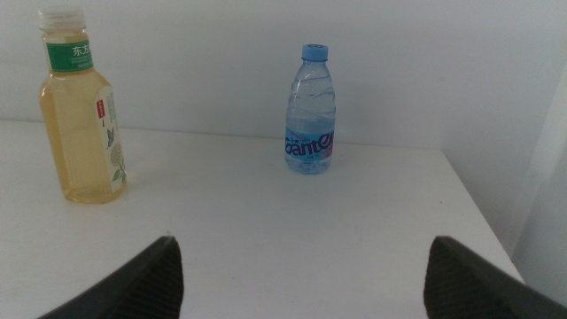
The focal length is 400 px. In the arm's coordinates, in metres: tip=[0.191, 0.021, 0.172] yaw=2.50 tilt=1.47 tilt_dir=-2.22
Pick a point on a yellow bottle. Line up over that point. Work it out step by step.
Yellow bottle: at (84, 115)
Where the gripper would land: below the picture
Offset right in the picture ≈ -0.202 m
Offset up in the picture ≈ 0.287 m
Picture right, in the arm's axes = (cos(yaw), sin(yaw)) = (cos(2.50), sin(2.50)) = (-0.801, 0.598)
Picture up, in the arm's axes = (-sin(yaw), cos(yaw)) = (-0.598, -0.801)
Move = offset right · picture right + offset up · picture up = -0.202 · (-0.801, 0.598) + 0.287 · (-0.598, -0.801) = (-0.010, -0.351) m
New position = tip + move = (0.191, 0.021) + (-0.010, -0.351) = (0.181, -0.330) m
Length of the move = √((-0.010)² + (-0.351)²) = 0.351 m
Lined up before the move (within 0.02 m)? 0.351 ≥ 0.02, so no
